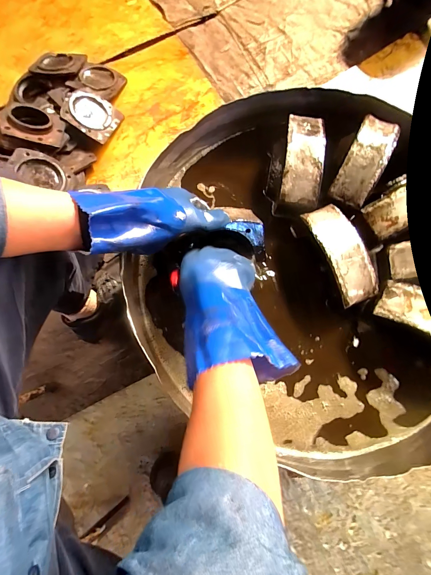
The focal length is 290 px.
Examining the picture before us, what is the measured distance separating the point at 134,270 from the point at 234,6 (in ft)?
4.63

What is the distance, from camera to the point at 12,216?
293mm

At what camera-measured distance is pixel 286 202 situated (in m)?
0.47

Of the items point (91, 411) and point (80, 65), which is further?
point (80, 65)

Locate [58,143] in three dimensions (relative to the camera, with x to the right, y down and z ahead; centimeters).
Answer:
(-45.8, -42.1, 84.1)

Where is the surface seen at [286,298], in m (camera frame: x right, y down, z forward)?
(0.119, 0.019, 0.487)

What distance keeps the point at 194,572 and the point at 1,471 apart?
0.14 meters

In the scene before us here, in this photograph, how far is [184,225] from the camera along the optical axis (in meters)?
0.38

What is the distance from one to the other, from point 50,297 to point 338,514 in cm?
80.2

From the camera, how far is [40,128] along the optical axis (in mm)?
829

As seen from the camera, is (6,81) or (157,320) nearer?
(157,320)

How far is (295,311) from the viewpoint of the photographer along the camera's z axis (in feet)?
1.58

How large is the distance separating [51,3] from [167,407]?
180.3 centimetres

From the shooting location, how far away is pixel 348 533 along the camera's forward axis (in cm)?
68.3

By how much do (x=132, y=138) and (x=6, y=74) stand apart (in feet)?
2.22

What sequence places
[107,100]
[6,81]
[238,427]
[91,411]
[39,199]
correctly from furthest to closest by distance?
[6,81]
[107,100]
[91,411]
[39,199]
[238,427]

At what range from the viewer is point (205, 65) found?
3.657ft

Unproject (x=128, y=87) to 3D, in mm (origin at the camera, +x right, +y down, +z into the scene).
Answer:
(-323, -741, 1066)

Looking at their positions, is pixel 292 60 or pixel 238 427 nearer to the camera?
pixel 238 427

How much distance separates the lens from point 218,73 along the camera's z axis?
3.590ft

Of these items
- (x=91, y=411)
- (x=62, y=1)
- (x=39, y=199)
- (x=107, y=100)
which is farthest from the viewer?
(x=62, y=1)

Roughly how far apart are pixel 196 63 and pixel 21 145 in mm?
735

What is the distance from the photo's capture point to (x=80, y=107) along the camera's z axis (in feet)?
3.10
